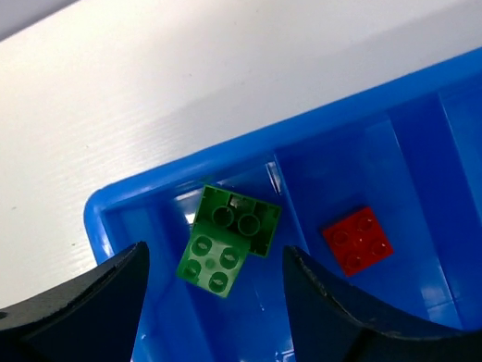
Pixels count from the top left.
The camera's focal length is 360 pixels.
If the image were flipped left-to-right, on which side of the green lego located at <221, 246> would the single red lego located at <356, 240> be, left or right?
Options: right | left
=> left
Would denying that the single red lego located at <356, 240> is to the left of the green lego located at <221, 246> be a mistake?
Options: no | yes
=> no
